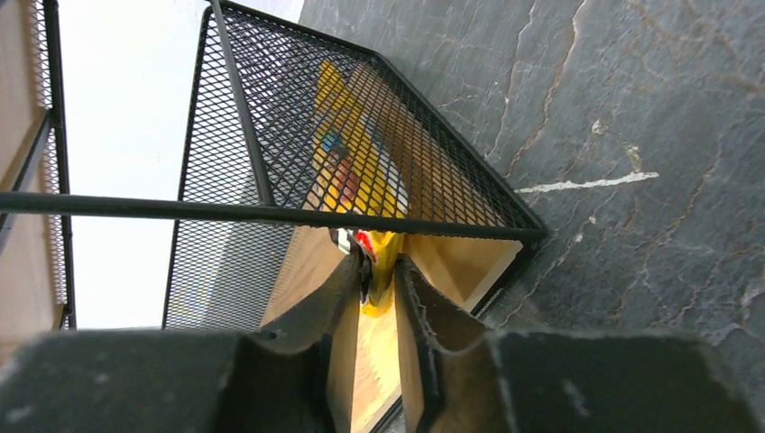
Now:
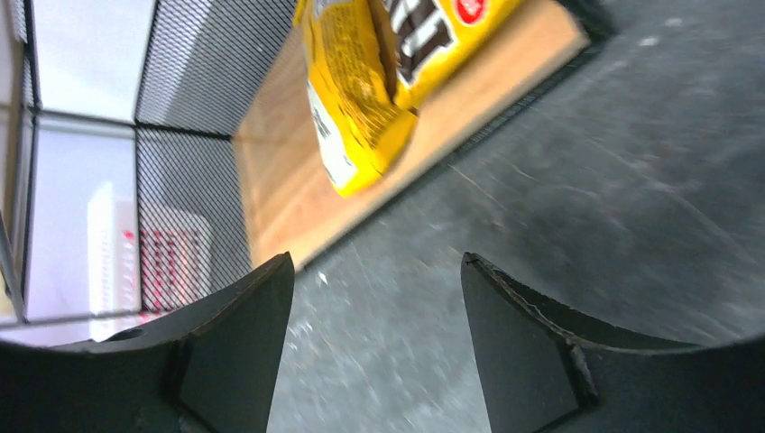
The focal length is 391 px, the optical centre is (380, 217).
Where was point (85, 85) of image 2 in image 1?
[135, 302]
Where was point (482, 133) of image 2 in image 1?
hidden
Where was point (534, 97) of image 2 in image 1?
[498, 294]
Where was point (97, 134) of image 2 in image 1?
hidden
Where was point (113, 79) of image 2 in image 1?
[158, 292]
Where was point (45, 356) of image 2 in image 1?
on the gripper
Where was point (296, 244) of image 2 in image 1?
out of view
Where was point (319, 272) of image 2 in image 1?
out of view
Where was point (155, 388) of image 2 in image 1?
on the gripper
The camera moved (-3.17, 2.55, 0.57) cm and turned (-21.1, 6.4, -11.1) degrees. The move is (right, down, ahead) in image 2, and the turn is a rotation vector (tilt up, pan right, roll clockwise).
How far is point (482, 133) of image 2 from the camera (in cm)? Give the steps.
Match in image 1: hidden, so can't triangulate
Estimated depth ≈ 16.3 cm
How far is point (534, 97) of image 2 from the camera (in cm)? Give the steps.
Match in image 1: (498, 294)
Lens distortion: small
Without the rotation = (498, 294) rotated by (21.1, -6.4, 11.1) degrees = (448, 165)
Disparity in x = 448 - 534 = -86 px
Pixels from centre = 448 - 380 = 68 px
Depth = (focal length × move right - pixels from centre × move ahead) / disparity = (391 × (-3.17) - 68 × 0.57) / (-86) = (-1239.47 - 38.76) / (-86) = -1278.23 / (-86) = 14.9 cm
